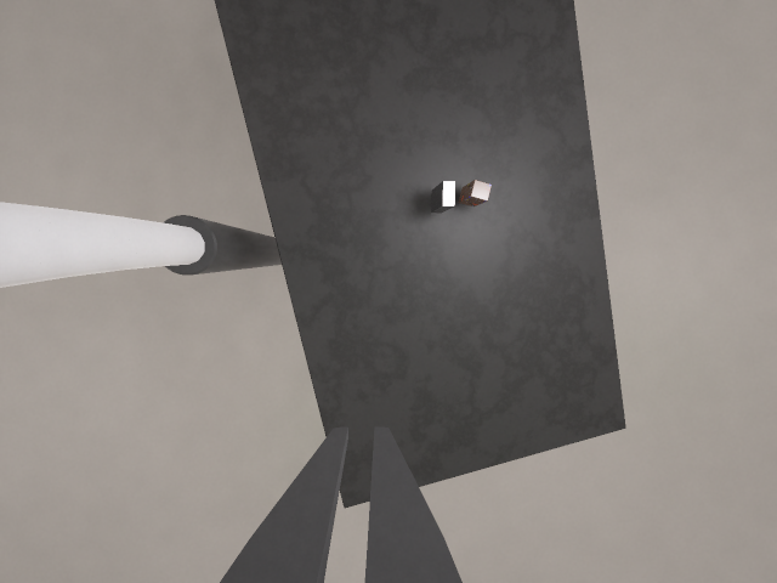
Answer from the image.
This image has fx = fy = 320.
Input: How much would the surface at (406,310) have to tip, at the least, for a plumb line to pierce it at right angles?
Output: 0 degrees
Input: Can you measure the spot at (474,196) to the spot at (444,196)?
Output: 51 millimeters
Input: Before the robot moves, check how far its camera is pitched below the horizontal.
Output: 81 degrees
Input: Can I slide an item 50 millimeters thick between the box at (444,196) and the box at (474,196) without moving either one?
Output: no
